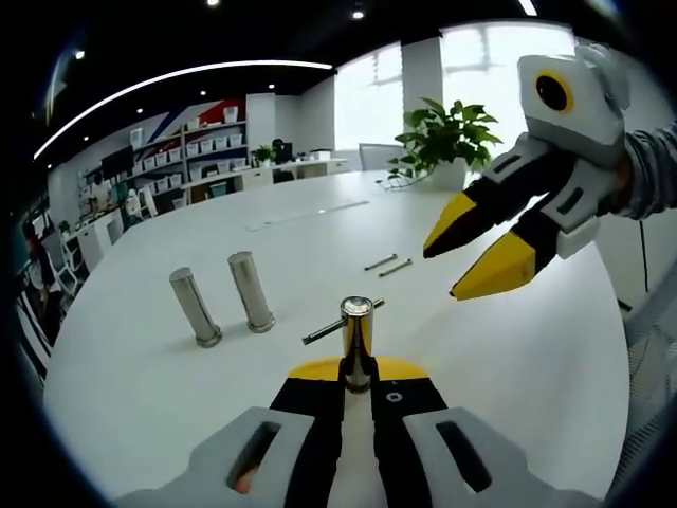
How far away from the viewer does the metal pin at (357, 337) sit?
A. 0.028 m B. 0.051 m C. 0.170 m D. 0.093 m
D.
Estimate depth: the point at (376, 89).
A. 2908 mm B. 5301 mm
A.
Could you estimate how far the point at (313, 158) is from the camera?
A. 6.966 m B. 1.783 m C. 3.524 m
C.
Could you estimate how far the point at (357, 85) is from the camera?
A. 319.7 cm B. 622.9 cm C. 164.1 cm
A.
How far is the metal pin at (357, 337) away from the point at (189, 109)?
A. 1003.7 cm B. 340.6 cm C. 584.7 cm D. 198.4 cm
C.
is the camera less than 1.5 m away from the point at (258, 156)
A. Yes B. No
B.
